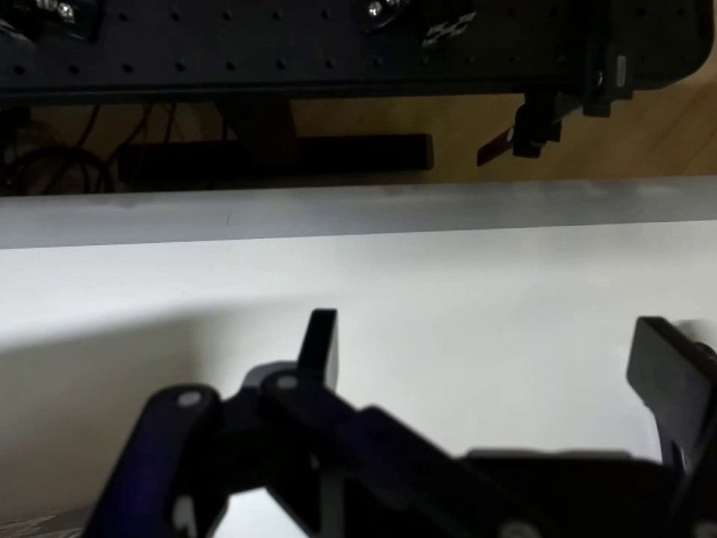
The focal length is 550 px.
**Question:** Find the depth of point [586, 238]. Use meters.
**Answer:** Approximately 0.403 m.

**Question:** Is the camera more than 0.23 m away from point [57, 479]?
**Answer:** Yes.

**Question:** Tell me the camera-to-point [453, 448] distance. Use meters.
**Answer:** Approximately 0.399 m.

